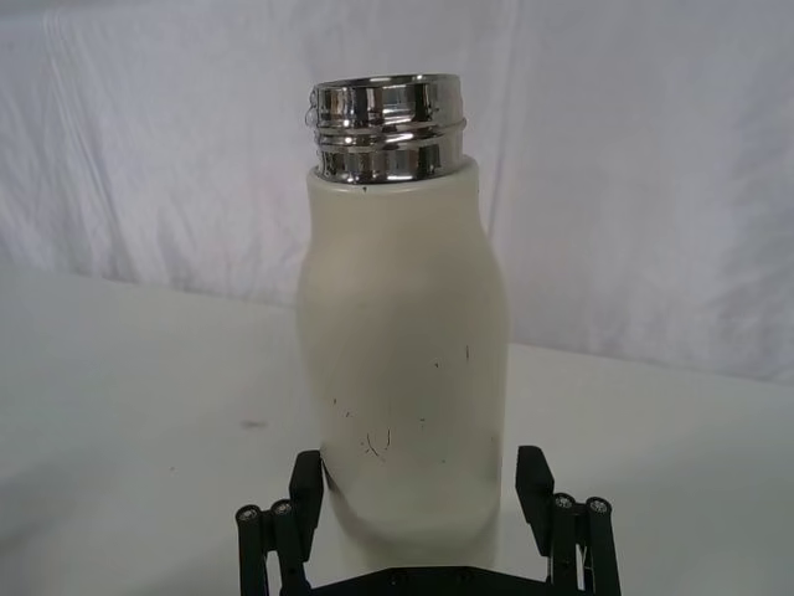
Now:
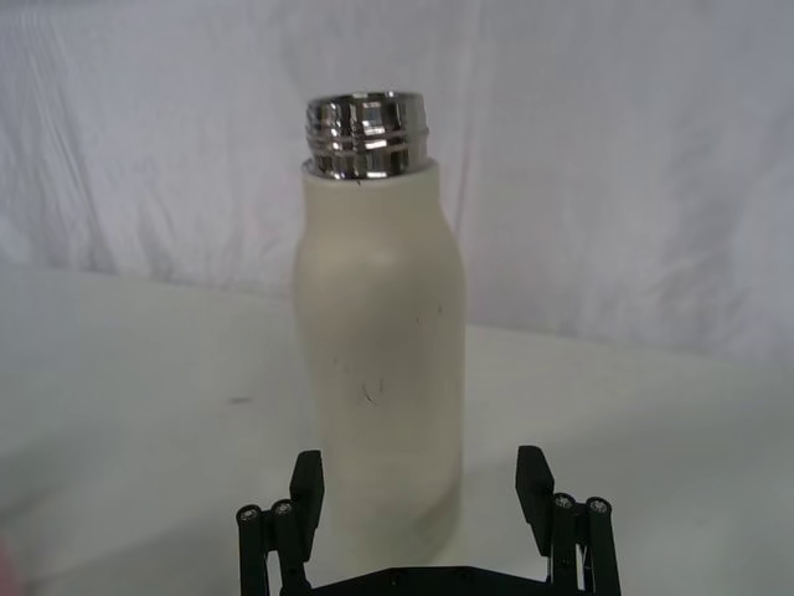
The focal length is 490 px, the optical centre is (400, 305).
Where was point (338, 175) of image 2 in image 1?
[350, 178]
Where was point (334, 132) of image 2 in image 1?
[346, 123]
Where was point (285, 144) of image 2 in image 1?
[307, 147]
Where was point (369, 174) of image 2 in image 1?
[389, 176]
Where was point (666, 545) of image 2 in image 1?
out of view
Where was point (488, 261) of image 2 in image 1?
[523, 273]
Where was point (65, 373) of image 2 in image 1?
[73, 387]
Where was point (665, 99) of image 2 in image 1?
[730, 93]
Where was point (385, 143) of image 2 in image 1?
[410, 136]
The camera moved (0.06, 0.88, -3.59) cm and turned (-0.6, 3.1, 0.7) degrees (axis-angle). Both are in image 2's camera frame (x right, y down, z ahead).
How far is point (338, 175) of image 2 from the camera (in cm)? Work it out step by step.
Match in image 1: (350, 178)
Lens distortion: small
Without the rotation = (350, 178) rotated by (0.6, -3.1, -0.7) degrees = (321, 172)
Shift in x = 321 - 338 = -17 px
Pixels from centre = 321 - 400 = -79 px
Depth = (focal length · move right - pixels from centre · move ahead) / shift = (490 · 0.06 - (-79) · (-3.59)) / (-17) = (29.4 - 283.61) / (-17) = -254.21 / (-17) = 15.0 cm
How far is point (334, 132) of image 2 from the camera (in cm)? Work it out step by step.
Match in image 1: (346, 123)
Lens distortion: small
Without the rotation = (346, 123) rotated by (0.6, -3.1, -0.7) degrees = (316, 117)
Shift in x = 316 - 334 = -18 px
Pixels from centre = 316 - 400 = -84 px
Depth = (focal length · move right - pixels from centre · move ahead) / shift = (490 · 0.06 - (-84) · (-3.59)) / (-18) = (29.4 - 301.56) / (-18) = -272.16 / (-18) = 15.1 cm
